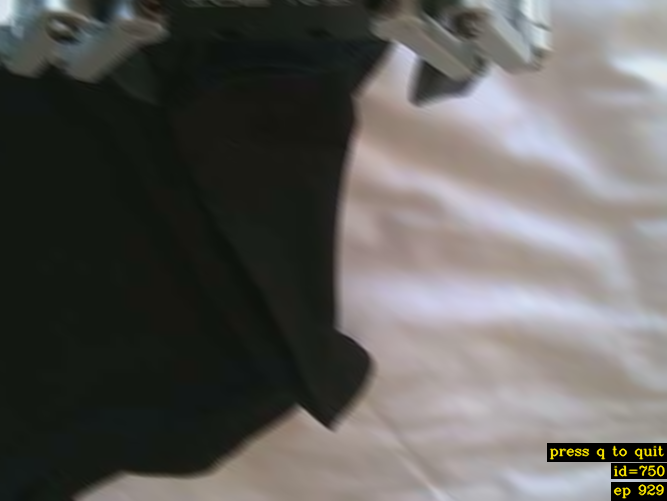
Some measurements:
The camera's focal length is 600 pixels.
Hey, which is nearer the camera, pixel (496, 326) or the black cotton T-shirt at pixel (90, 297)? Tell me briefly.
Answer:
The black cotton T-shirt at pixel (90, 297), it seems.
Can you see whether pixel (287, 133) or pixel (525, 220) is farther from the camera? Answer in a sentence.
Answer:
Pixel (525, 220) is the farther one.
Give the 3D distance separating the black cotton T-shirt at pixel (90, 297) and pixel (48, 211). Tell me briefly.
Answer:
Around 54 mm.
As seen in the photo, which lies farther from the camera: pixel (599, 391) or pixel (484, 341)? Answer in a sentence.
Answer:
My answer is pixel (599, 391).
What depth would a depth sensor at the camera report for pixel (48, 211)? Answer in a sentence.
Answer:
I'd estimate 269 mm.
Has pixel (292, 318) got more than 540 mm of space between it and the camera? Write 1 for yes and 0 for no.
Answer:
0
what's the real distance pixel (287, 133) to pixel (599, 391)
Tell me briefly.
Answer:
~383 mm
